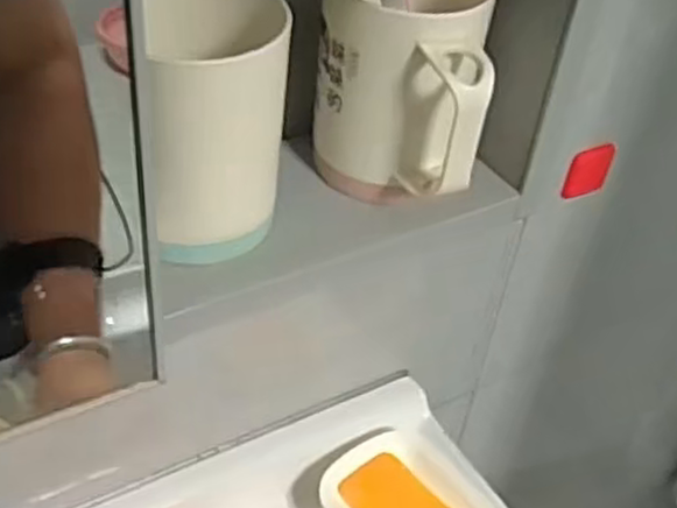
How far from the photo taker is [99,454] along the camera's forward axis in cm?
62.0

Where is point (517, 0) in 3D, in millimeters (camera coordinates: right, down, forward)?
(89, -125, 431)

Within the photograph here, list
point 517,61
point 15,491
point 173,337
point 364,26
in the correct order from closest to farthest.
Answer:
point 364,26, point 517,61, point 15,491, point 173,337

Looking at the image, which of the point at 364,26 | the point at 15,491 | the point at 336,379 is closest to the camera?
the point at 364,26

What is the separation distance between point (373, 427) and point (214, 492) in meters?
0.137

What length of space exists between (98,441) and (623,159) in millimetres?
457

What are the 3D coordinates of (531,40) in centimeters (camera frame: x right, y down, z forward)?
(9.5, -10.5, 42.8)

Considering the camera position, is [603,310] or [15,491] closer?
[15,491]

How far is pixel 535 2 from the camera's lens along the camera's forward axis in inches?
16.54

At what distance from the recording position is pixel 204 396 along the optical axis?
0.664 m

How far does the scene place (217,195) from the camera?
1.276 ft

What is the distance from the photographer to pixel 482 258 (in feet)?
2.280

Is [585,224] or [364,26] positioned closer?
[364,26]

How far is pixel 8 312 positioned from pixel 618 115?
490mm

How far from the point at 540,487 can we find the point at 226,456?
0.893m

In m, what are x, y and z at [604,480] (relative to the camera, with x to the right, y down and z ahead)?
(0.431, 0.368, 1.406)

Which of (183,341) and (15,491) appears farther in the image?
(183,341)

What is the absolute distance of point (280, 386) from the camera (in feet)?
2.282

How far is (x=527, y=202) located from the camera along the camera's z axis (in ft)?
2.255

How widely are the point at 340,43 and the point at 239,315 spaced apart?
31.7cm

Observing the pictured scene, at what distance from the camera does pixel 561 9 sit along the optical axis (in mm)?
404

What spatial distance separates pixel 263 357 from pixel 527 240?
0.231 metres

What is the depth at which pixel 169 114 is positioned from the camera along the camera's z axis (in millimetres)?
365
